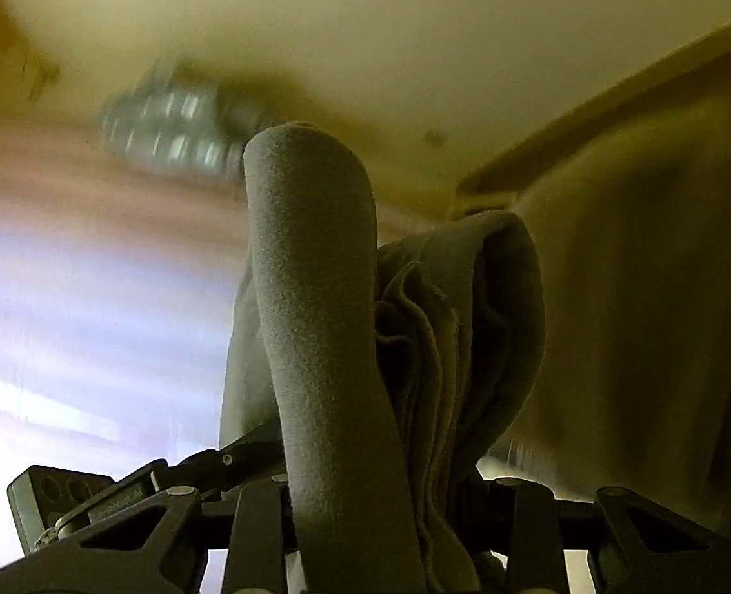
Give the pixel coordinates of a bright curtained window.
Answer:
(66, 334)

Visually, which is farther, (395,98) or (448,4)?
(395,98)

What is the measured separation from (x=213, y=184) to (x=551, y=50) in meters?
1.34

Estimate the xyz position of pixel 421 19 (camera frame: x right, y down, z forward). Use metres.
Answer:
(0.149, -0.827, 1.253)

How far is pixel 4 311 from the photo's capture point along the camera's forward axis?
162.5cm

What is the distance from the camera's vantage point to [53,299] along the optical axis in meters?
1.70

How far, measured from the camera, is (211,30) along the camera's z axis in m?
1.47

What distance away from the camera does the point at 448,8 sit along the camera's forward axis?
3.858 feet

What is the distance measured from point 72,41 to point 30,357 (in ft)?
4.26

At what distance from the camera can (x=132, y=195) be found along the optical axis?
1.82 m

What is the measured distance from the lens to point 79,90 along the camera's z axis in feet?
5.91

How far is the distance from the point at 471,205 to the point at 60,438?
1987 millimetres

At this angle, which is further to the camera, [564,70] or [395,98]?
[395,98]

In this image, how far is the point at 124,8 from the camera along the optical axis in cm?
131.5

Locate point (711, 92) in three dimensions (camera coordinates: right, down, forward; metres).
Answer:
(0.880, -0.573, 0.941)

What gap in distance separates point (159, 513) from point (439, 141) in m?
2.05

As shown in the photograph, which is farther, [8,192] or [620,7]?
[8,192]

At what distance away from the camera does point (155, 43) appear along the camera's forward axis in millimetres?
1556
